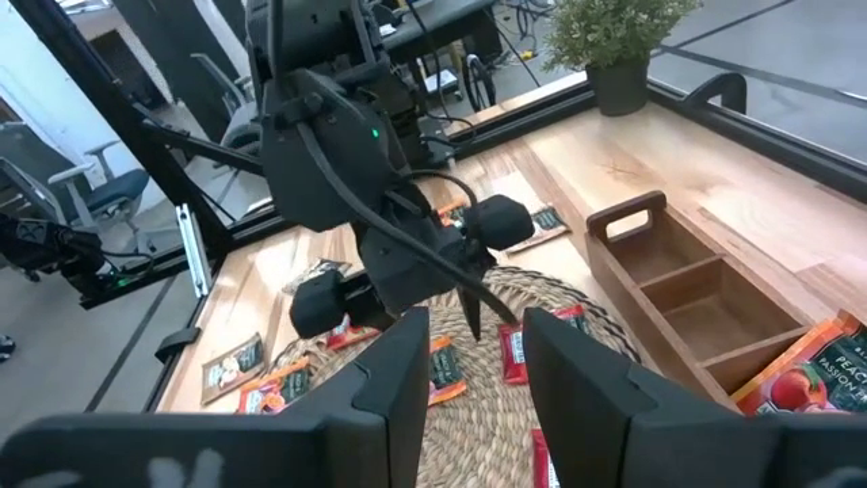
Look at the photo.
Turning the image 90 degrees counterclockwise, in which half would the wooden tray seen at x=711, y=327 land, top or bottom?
top

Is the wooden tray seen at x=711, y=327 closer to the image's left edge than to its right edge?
no

